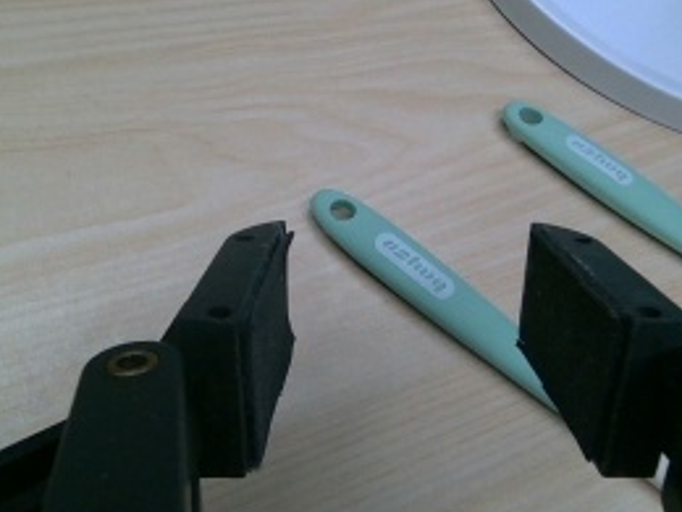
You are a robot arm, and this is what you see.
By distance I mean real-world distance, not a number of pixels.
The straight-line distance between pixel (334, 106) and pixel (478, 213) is 6 cm.
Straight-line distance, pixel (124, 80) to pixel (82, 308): 7 cm.
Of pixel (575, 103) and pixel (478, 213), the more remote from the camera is pixel (575, 103).
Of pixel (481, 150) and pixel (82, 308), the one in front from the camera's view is pixel (82, 308).
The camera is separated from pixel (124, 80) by 17 cm.
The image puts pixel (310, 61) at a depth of 19 cm.
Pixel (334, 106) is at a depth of 18 cm.
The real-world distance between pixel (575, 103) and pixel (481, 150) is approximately 5 cm.
